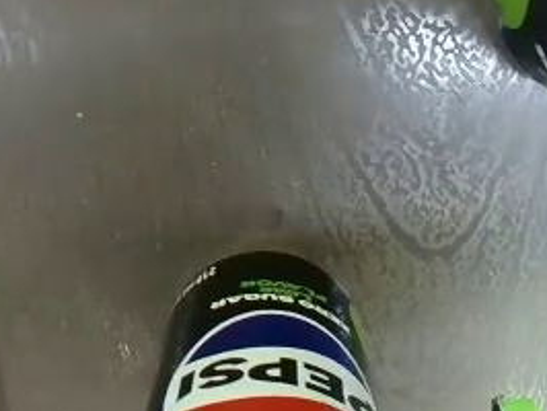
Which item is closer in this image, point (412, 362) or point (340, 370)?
point (340, 370)

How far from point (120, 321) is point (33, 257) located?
3.1 cm

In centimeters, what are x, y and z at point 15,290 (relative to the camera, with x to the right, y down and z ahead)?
(-7.4, 2.4, 20.4)

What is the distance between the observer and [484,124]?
0.620ft

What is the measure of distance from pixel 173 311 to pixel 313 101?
0.217 ft

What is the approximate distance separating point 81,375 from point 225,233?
6.4cm

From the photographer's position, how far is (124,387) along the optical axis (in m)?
0.216

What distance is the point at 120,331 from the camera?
0.209m

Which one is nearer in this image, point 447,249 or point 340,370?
point 340,370

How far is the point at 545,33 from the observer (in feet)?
0.463

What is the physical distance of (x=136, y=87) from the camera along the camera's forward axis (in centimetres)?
18.5

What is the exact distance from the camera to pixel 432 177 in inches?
7.62

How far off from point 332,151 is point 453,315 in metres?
0.061

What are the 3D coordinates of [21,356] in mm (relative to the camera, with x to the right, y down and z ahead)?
(-76, 45, 212)

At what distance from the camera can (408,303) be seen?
20.6 centimetres

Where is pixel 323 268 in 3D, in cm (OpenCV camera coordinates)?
(1.4, 1.7, 20.2)

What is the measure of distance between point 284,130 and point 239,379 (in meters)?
0.075

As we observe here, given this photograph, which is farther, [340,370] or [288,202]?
[288,202]

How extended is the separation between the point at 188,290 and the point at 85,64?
0.065m

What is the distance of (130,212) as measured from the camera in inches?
7.73

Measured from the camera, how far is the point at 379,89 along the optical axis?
186mm
